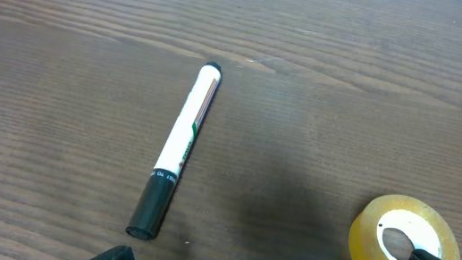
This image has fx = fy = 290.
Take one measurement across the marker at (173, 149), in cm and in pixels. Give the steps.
Actual size ≈ 1.5 cm
Edge pixels: (164, 145), (187, 155)
Size in pixels = √((187 − 164)² + (155 − 145)²) = 25 px
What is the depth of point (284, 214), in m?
0.177
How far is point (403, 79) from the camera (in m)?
0.258
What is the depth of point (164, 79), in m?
0.230
